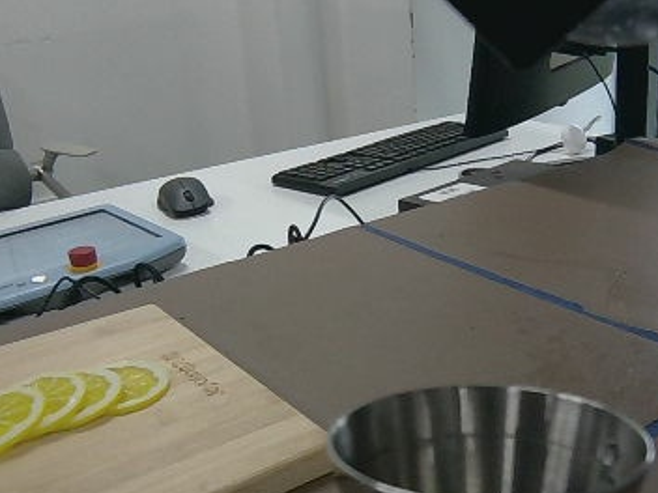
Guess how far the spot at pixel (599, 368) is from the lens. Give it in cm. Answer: About 51.4 centimeters.
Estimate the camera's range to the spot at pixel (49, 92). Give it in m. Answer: Looks like 2.556 meters.
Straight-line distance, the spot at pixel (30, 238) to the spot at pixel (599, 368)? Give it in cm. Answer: approx 78.0 centimeters
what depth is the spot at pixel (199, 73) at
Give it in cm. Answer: Close to 279.4 centimeters.
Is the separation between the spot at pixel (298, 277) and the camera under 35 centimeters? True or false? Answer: false
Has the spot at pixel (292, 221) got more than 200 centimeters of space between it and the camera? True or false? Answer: false
